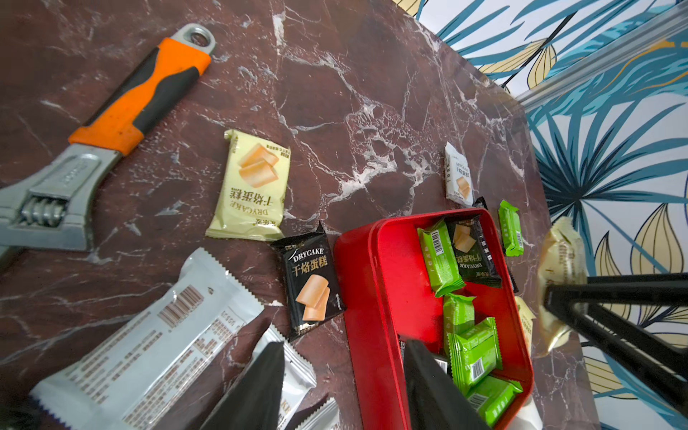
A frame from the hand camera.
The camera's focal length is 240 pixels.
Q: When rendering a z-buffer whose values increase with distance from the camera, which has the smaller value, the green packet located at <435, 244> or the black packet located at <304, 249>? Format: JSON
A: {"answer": "the black packet"}
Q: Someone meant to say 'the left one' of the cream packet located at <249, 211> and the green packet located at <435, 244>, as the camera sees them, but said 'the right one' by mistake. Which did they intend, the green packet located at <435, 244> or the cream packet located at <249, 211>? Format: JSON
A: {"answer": "the cream packet"}
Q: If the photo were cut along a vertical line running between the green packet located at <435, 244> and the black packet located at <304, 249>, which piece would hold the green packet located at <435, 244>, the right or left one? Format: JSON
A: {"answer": "right"}
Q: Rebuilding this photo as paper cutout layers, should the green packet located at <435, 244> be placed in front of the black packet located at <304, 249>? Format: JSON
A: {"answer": "no"}
